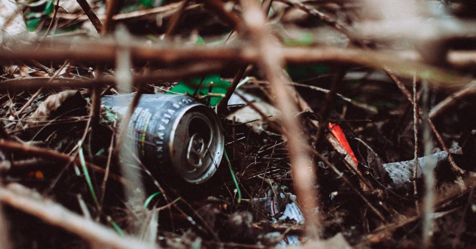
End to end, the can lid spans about 5.5 centimeters.
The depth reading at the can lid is 24.6 centimeters.
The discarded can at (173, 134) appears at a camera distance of 22.2 centimeters.
